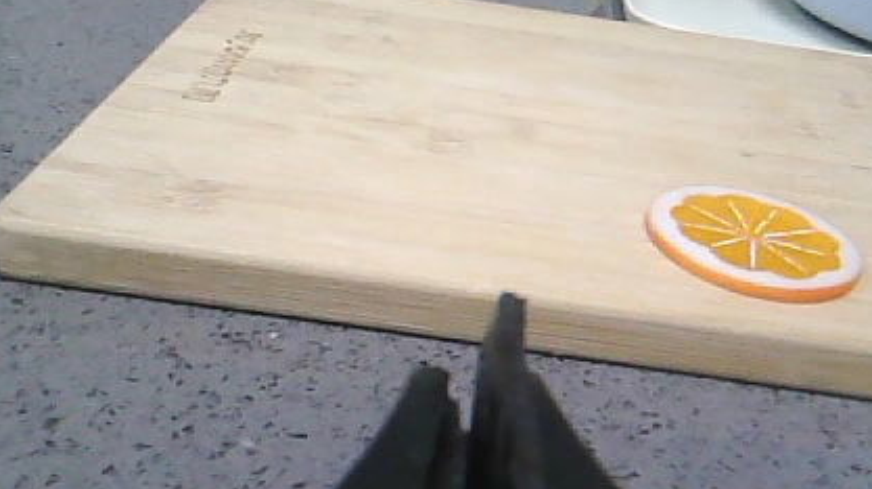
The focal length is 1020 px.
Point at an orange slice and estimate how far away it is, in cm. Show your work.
Position in the image: (745, 241)
Opposite edges: (649, 212), (858, 275)
Size in pixels = sqrt((858 - 649)^2 + (275 - 212)^2) = 218 px
Physical size: about 5.7 cm
Depth = focal length * physical size / size in pixels = 1020 * 5.7 / 218 = 26.7 cm
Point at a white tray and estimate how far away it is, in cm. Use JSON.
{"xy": [741, 5], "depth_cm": 57.3}
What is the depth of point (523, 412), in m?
0.104
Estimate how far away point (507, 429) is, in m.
0.103
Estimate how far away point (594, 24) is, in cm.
45.3
